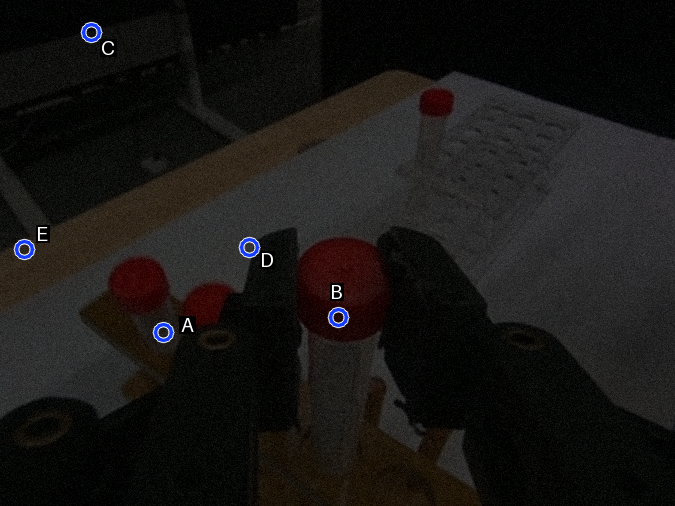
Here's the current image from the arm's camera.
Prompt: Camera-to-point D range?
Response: That's 37.3 centimetres.

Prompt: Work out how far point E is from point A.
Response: Best guess: 29.5 centimetres.

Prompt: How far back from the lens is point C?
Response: 142.3 centimetres or so.

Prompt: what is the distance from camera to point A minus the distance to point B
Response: 10.1 centimetres farther.

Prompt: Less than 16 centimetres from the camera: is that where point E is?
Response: Nope

